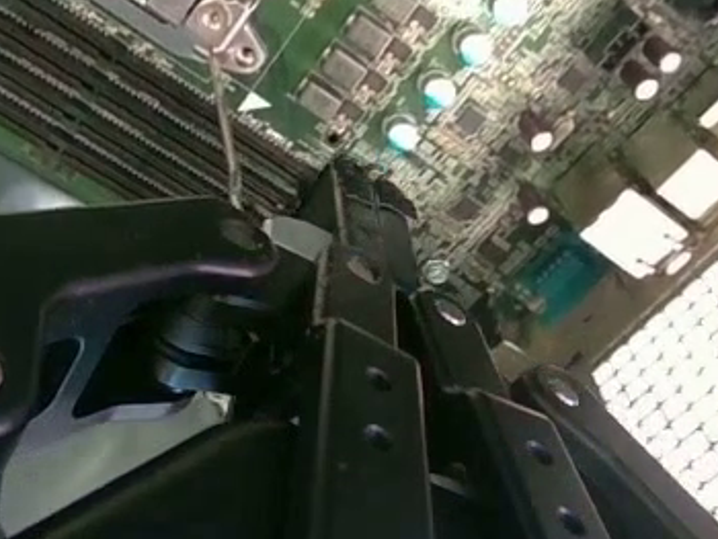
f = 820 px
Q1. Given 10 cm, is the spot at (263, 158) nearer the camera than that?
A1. No

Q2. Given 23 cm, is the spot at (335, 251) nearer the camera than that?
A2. Yes

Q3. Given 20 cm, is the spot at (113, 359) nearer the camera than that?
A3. Yes

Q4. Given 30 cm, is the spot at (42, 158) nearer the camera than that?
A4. Yes

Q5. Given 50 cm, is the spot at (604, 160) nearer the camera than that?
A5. Yes

